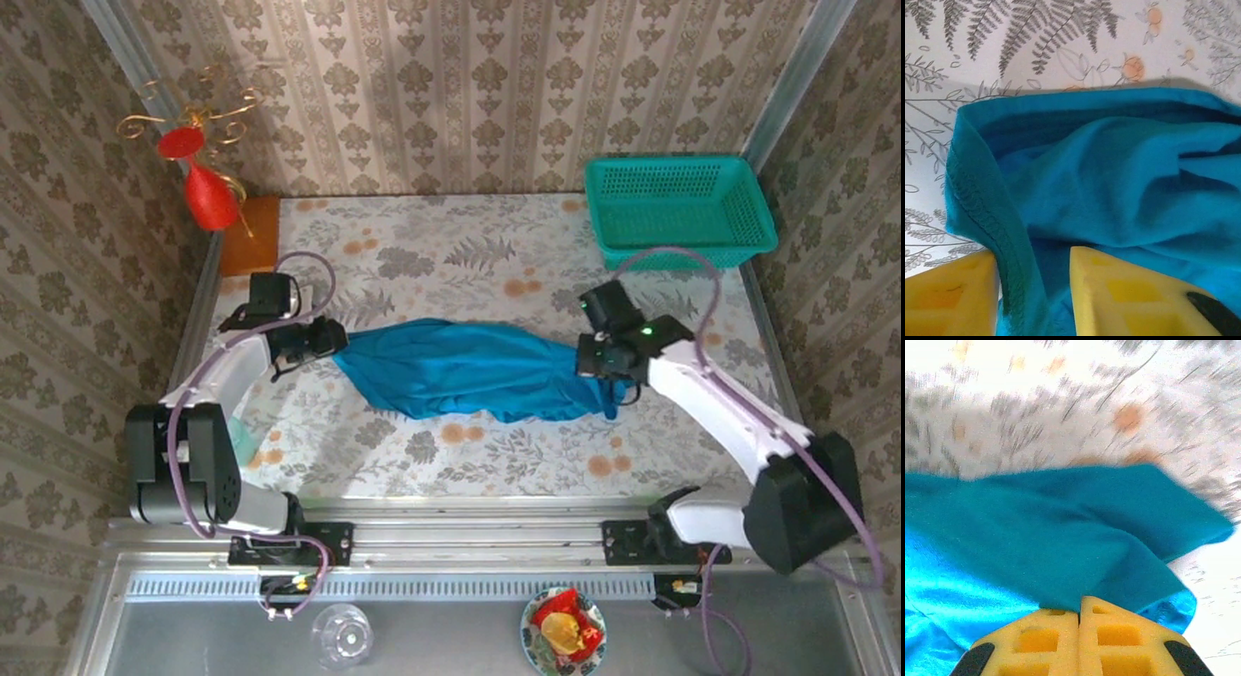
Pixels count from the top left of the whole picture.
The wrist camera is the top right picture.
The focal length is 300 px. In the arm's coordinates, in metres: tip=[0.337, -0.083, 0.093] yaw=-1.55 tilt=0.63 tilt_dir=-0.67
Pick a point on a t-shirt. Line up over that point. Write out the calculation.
T-shirt: pixel (1126, 184)
Where the gripper would land: (1024, 256)
Gap right in the image ≈ 0.076 m
Gap up in the image ≈ 0.018 m
Image right, in the arm's axes = (cos(yaw), sin(yaw)) = (cos(-1.55), sin(-1.55)) = (0.021, -1.000)
Image up, in the arm's axes = (-sin(yaw), cos(yaw)) = (1.000, 0.021)
Move = gap right × image right + gap up × image up = 0.076 × (0.021, -1.000) + 0.018 × (1.000, 0.021) = (0.020, -0.076) m
Target = tip + move = (0.337, -0.083) + (0.020, -0.076) = (0.357, -0.159) m
Length of the move = √(0.020² + (-0.076)²) = 0.079 m
Lined up before moving (within 0.02 m)? 0.079 ≥ 0.02, so no
